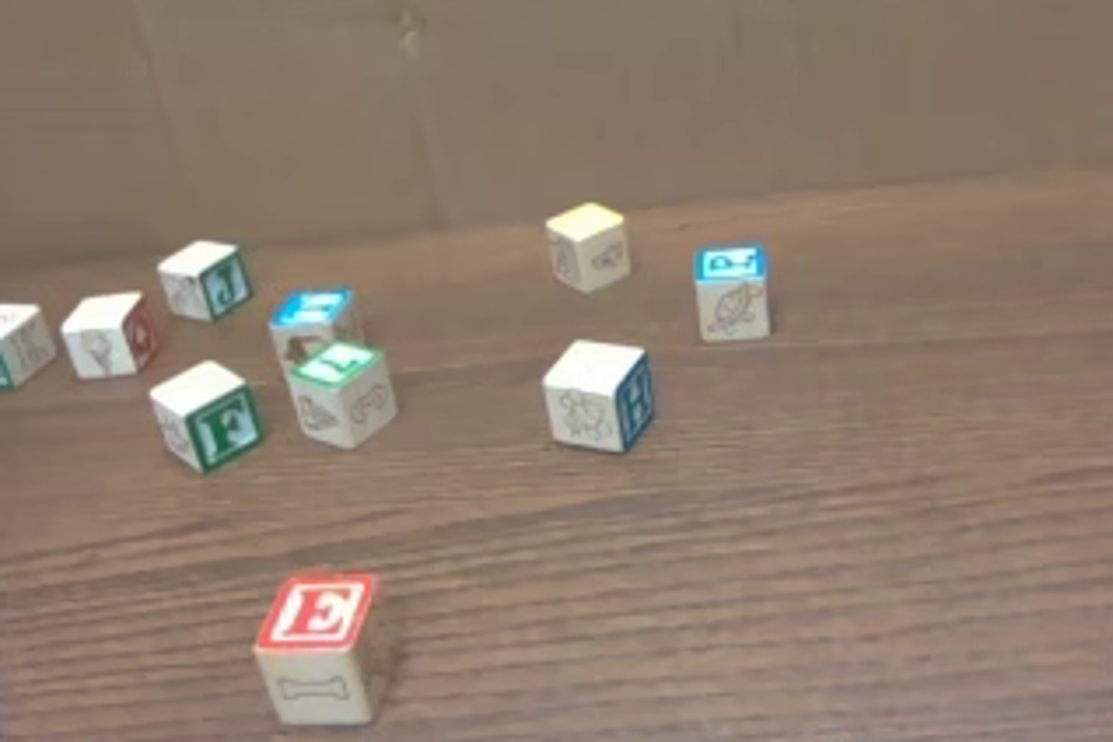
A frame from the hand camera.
If the photo were rotated 90 degrees clockwise, would the top cube at pixel (x=589, y=257) appear below or above the green-faced cube at pixel (x=201, y=400)?
Answer: below
If the green-faced cube at pixel (x=201, y=400) shifted slightly right in the frame, would the horizontal distance between the green-faced cube at pixel (x=201, y=400) and the top cube at pixel (x=589, y=257) shrink?
Answer: yes
